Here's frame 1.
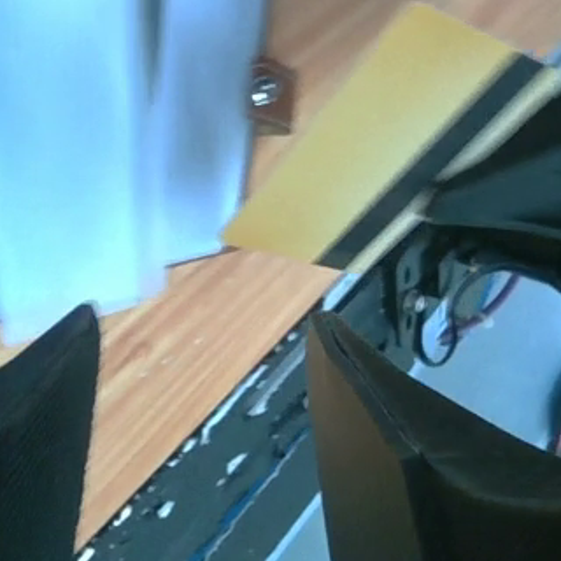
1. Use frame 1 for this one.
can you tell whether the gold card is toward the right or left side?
right
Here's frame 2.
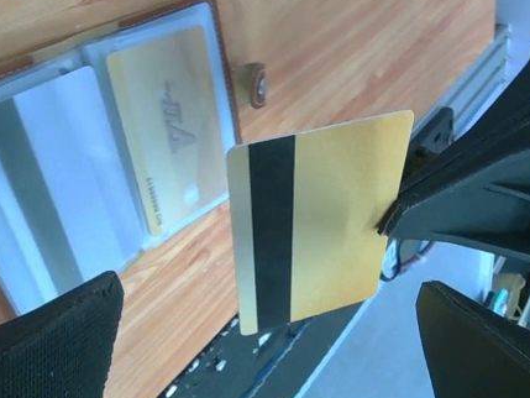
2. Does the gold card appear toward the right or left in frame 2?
left
